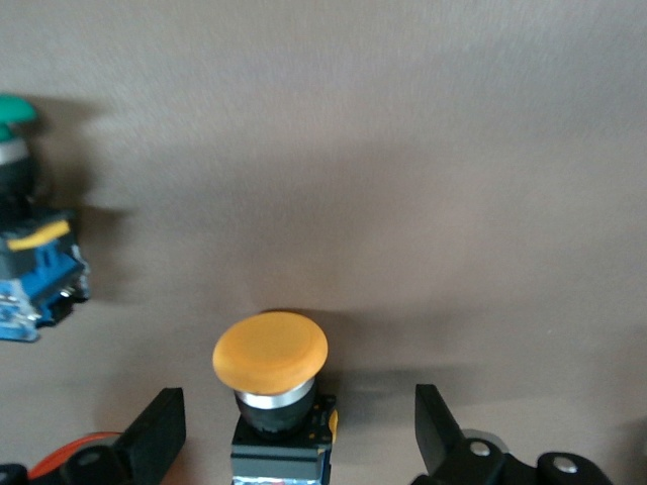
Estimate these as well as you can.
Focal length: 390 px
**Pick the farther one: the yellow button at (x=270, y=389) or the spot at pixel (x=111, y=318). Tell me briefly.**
My answer is the spot at pixel (x=111, y=318).

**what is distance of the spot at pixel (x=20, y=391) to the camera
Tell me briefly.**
0.179 metres.

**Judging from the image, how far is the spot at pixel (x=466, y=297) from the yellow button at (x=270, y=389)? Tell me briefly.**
About 0.075 metres apart.

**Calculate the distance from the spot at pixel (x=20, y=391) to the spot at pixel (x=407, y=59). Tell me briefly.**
It comes to 0.214 metres.

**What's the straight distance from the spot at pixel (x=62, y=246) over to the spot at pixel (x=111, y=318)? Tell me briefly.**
Just about 0.037 metres.

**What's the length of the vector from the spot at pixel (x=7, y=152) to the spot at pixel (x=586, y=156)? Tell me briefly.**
About 0.177 metres, straight-line.

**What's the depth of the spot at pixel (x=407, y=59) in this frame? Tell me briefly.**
About 0.115 metres from the camera.

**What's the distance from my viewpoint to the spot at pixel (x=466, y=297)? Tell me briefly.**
The spot at pixel (x=466, y=297) sits about 0.140 metres away.

